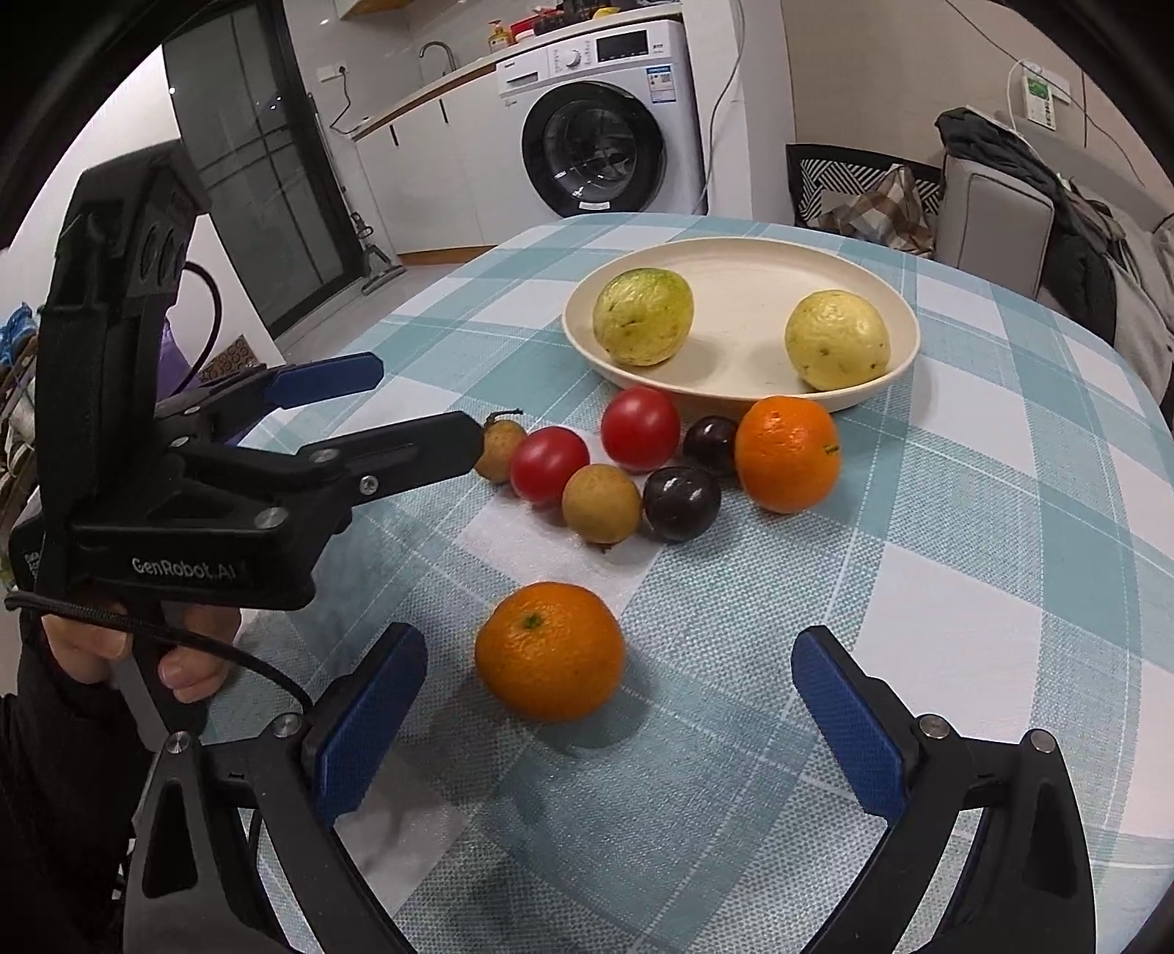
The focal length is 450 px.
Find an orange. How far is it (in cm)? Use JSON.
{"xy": [548, 654], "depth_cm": 10.6}
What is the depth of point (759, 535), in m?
0.15
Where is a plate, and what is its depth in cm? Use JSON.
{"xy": [748, 286], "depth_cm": 26.2}
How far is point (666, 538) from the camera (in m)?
0.15
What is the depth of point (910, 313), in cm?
18.4
